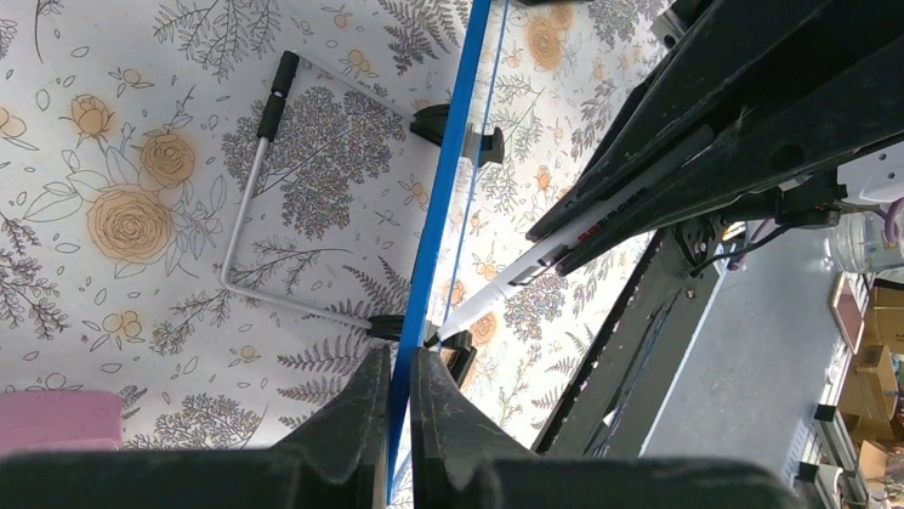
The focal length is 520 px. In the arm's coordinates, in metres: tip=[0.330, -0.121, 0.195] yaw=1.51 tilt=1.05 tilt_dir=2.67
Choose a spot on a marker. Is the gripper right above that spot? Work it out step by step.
Marker: at (550, 249)
Spot straight below the gripper: (229, 340)
Offset right in the image ≈ 0.062 m
Offset up in the image ≈ 0.037 m
Image right, in the arm's axes = (cos(yaw), sin(yaw)) = (cos(1.51), sin(1.51)) = (0.061, 0.998)
Image up, in the arm's axes = (-sin(yaw), cos(yaw)) = (-0.998, 0.061)
Move = offset right × image right + offset up × image up = 0.062 × (0.061, 0.998) + 0.037 × (-0.998, 0.061) = (-0.033, 0.064) m
New position = tip + move = (0.330, -0.121) + (-0.033, 0.064) = (0.297, -0.057) m
Distance to move = √((-0.033)² + 0.064²) = 0.072 m
Lined up (within 0.02 m)? 0.072 ≥ 0.02, so no
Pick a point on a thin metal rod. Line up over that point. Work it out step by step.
Thin metal rod: at (228, 284)
Spot straight below the gripper: (229, 340)
Offset right in the image ≈ -0.002 m
Offset up in the image ≈ 0.031 m
Image right, in the arm's axes = (cos(yaw), sin(yaw)) = (cos(1.51), sin(1.51)) = (0.061, 0.998)
Image up, in the arm's axes = (-sin(yaw), cos(yaw)) = (-0.998, 0.061)
Move = offset right × image right + offset up × image up = -0.002 × (0.061, 0.998) + 0.031 × (-0.998, 0.061) = (-0.031, 0.000) m
New position = tip + move = (0.330, -0.121) + (-0.031, 0.000) = (0.299, -0.121) m
Distance to move = √((-0.031)² + 0.000²) = 0.031 m
Lined up before moving (within 0.02 m)? 0.031 ≥ 0.02, so no
